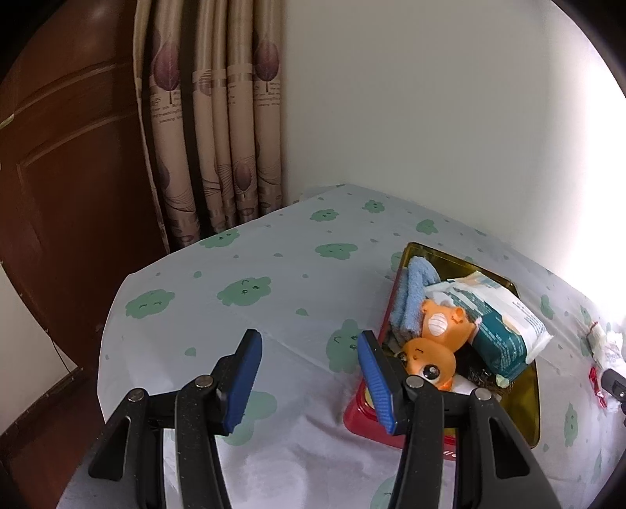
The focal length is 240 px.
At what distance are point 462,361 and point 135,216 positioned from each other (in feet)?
2.28

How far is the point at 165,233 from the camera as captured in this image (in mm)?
567

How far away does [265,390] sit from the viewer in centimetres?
18.0

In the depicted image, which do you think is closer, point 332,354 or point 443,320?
point 443,320

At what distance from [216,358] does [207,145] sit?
1.846 ft

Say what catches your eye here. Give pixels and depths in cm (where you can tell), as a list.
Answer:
- curtain [215,137]: 55.2 cm
- blue cloth [415,294]: 21.5 cm
- brown door [67,176]

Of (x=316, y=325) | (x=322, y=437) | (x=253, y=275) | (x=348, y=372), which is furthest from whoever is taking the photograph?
(x=253, y=275)

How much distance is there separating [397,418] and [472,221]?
1.794 ft

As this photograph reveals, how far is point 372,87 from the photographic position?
1.445ft

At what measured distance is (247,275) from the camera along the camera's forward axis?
0.975 feet

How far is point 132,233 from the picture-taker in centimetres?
50.2

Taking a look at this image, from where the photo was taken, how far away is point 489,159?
0.36 meters

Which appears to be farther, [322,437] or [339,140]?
[339,140]

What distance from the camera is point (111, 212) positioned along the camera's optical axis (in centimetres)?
44.7

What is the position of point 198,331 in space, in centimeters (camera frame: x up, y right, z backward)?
(-6.2, -11.2, -22.2)

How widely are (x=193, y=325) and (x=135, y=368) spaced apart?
0.08 meters

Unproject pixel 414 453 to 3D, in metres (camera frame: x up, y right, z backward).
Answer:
(-0.045, 0.026, -0.042)

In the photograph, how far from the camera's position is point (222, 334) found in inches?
8.73
